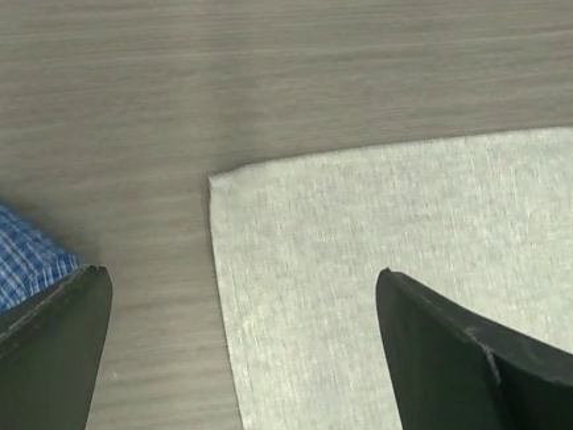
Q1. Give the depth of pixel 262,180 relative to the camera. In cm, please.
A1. 31.0 cm

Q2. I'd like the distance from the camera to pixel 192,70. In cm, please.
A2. 30.6 cm

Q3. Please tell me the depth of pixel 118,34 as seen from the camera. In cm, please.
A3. 30.0 cm

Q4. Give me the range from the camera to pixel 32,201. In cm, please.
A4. 28.7 cm

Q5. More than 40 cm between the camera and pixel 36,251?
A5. no

